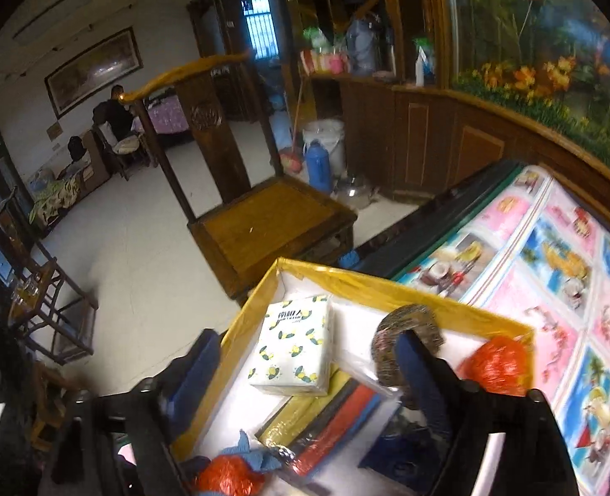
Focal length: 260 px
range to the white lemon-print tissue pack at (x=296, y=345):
16.6 centimetres.
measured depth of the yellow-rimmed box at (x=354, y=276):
19.4 centimetres.
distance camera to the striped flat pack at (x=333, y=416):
14.7 centimetres.
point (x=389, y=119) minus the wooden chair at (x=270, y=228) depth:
44.5 centimetres.
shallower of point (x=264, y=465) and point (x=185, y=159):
Point (x=264, y=465).
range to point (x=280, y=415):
15.2 centimetres.
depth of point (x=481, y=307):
20.4 centimetres.
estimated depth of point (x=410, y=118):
115.5 centimetres.
